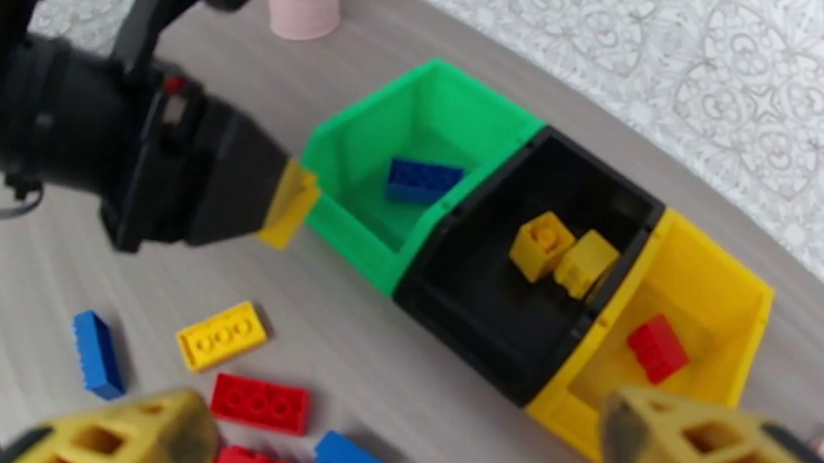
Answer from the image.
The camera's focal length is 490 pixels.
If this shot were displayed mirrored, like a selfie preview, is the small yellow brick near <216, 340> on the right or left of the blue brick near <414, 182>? right
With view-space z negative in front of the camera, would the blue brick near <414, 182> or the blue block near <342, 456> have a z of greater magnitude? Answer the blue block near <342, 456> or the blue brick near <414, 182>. the blue brick
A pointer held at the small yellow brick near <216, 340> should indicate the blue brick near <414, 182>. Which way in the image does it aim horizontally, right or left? right
